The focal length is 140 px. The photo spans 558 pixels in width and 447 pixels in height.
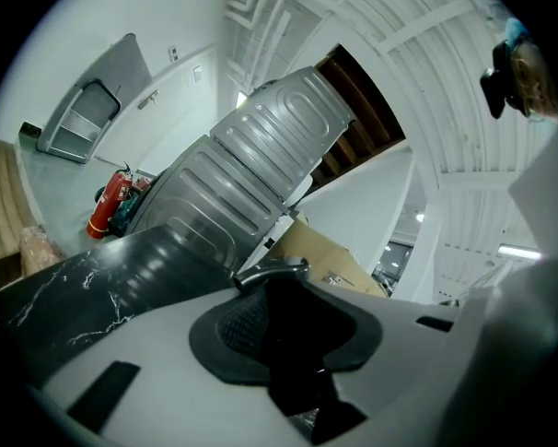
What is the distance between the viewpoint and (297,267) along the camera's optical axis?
0.309 feet

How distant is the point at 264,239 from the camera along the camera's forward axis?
65.9 cm

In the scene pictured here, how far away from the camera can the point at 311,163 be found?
67.6 cm

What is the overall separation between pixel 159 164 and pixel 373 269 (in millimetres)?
3565

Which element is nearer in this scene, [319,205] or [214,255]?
[214,255]

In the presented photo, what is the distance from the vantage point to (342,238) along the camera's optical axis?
130.5cm

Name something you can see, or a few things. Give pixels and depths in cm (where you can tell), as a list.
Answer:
- dark soap dispenser [297, 331]
- chrome pump spout [271, 273]: 9.2 cm

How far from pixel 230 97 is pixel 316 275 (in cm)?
337.1

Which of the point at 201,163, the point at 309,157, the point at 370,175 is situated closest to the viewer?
the point at 201,163

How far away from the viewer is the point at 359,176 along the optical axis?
5.489 ft

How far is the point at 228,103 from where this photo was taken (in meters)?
2.303

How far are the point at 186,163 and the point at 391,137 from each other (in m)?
2.062

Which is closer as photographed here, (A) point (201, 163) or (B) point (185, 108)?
(A) point (201, 163)

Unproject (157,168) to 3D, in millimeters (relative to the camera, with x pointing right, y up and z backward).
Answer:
(-2364, 1039, -2077)

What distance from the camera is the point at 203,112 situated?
2098 mm

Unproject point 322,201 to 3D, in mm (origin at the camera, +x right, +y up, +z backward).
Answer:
(664, 334, -2028)

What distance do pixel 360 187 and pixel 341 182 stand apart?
1.364ft

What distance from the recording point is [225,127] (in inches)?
19.66
